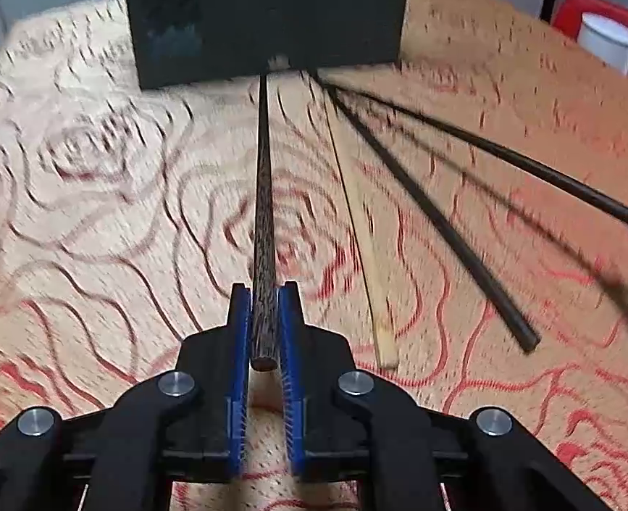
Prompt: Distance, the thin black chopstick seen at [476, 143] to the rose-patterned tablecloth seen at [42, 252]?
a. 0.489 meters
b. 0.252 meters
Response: b

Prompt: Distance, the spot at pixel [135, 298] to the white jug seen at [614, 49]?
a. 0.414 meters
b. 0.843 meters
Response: b

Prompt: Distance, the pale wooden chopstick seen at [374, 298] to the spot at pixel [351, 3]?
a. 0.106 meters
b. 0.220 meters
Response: b

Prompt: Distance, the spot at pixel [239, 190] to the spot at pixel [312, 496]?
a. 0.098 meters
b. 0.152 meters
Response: b

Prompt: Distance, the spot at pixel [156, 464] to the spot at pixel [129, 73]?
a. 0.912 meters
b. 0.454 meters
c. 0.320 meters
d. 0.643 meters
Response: c

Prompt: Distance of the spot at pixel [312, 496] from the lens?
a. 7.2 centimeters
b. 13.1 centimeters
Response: b

